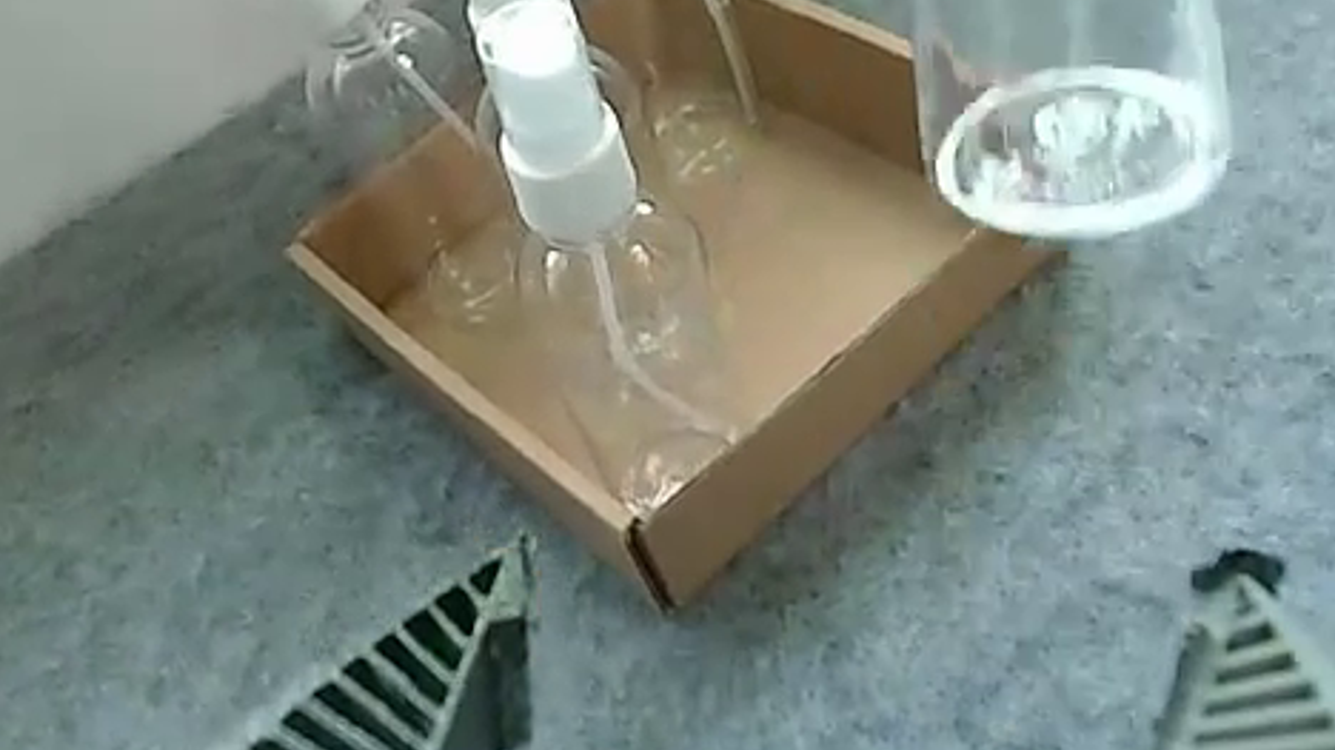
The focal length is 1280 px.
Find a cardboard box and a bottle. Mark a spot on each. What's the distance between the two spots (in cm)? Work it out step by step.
Cardboard box: pixel (854, 280), depth ≈ 35.5 cm
Bottle: pixel (617, 303), depth ≈ 25.9 cm
Gap across the image ≈ 7.0 cm
Depth gap = 35.5 - 25.9 = 9.6 cm
Straight-line distance = √(gap across the image² + depth gap²) = √(7.0² + 9.6²) = 11.9 cm
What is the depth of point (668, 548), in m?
0.293
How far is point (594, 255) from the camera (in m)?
0.249
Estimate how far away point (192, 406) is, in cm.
40.2
